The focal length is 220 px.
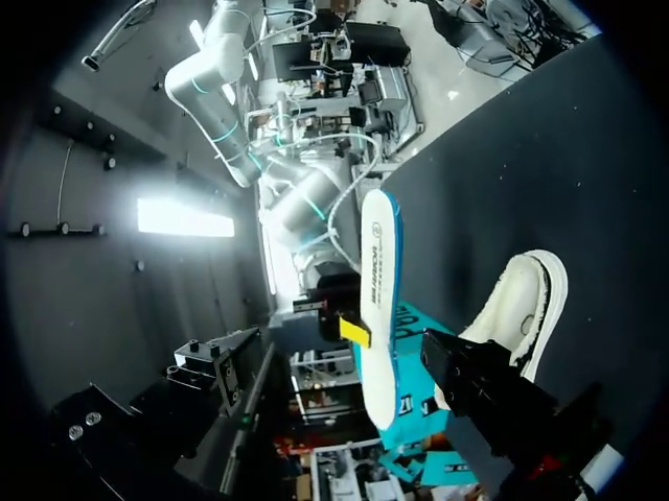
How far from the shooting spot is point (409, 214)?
20.97 inches

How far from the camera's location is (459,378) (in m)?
0.066

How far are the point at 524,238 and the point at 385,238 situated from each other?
0.189 metres

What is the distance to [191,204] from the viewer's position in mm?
3215

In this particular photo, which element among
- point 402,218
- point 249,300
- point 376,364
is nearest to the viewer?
point 376,364

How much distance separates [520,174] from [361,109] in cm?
246.7

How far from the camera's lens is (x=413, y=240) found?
53.2 centimetres

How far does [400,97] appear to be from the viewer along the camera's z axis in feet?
4.859

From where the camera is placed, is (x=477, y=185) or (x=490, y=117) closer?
(x=490, y=117)

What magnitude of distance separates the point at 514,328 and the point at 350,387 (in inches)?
180.14

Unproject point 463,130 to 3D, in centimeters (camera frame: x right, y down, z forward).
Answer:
(18.5, -19.8, 26.3)

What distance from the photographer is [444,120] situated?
123.4 centimetres

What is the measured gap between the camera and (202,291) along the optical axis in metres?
3.629

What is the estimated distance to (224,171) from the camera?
4.808m

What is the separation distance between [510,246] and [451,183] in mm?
163

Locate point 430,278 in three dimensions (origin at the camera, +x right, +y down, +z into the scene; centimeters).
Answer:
(19.2, 4.4, 46.8)

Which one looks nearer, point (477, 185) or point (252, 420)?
point (477, 185)

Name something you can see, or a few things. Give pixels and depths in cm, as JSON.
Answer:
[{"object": "insole", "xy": [378, 303], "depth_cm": 17.9}]
